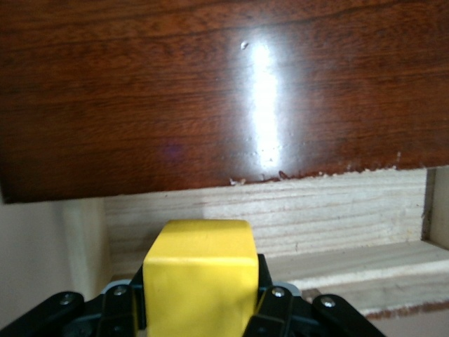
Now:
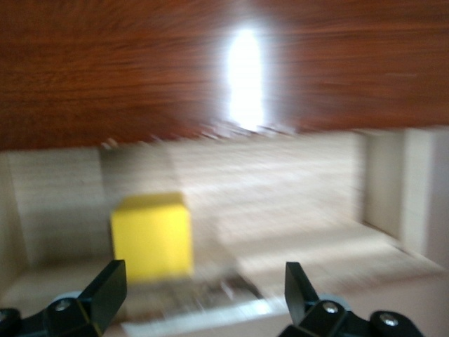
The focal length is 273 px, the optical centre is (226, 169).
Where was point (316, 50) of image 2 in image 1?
[427, 87]
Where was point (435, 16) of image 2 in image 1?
out of view
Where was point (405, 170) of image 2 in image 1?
out of view
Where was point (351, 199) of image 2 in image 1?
[414, 216]
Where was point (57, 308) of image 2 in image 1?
on the gripper
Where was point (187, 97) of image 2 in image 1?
[306, 133]
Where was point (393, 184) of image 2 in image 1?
out of view
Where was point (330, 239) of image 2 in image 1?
[396, 256]
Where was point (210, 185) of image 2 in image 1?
[284, 201]
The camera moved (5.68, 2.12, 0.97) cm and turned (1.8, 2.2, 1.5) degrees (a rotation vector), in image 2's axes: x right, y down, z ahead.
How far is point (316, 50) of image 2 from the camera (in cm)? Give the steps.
In image 1: (427, 87)
Lens distortion: small
Corrected for the turn = (427, 87) rotated by (-1.8, -2.2, -1.5) degrees = (408, 93)
Disparity in x = 408 - 316 = 92 px
Pixels from centre = 408 - 226 = 182 px
Depth = (focal length × move right - pixels from centre × move ahead) / disparity = (273 × 5.68 - 182 × 0.97) / 92 = (1550.64 - 176.54) / 92 = 1374.1 / 92 = 14.9 cm
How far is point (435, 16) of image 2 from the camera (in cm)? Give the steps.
In image 1: out of view, so can't triangulate
Depth by eye ≈ 16.1 cm
